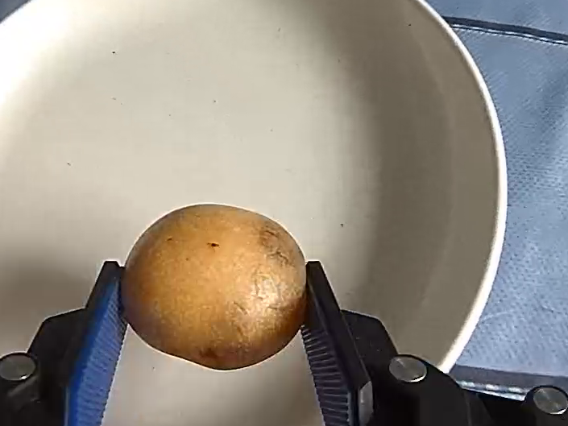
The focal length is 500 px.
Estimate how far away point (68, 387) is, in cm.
7.4
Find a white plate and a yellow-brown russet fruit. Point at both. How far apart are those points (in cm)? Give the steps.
White plate: at (275, 78), depth ≈ 21.7 cm
Yellow-brown russet fruit: at (213, 282), depth ≈ 10.2 cm
Difference in the image plane ≈ 6.5 cm
Depth difference = 21.7 − 10.2 = 11.5 cm
Straight-line distance = √(difference in the image plane² + depth difference²) = √(6.5² + 11.5²) = 13.2 cm
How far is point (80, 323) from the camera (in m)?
0.093
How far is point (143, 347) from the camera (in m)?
0.164
